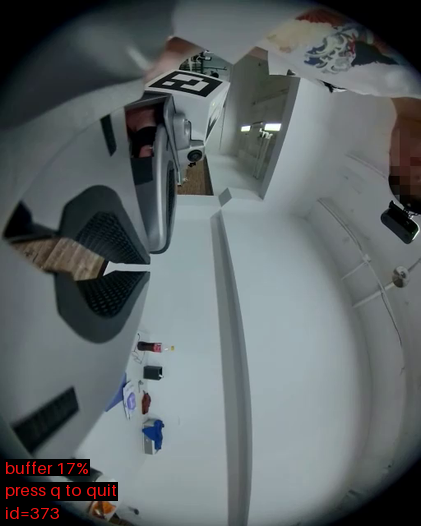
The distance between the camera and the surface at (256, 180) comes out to 2.73 m.
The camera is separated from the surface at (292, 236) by 1.49 m.
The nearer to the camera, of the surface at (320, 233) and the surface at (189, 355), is the surface at (189, 355).
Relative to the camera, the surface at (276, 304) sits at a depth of 0.96 m.
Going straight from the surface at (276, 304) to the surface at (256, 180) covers 3.13 m.
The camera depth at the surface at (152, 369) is 0.67 m.
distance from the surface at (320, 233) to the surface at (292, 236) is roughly 0.61 m
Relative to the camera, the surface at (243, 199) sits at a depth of 1.57 m.
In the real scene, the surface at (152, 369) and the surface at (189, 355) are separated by 0.29 m, point to point.
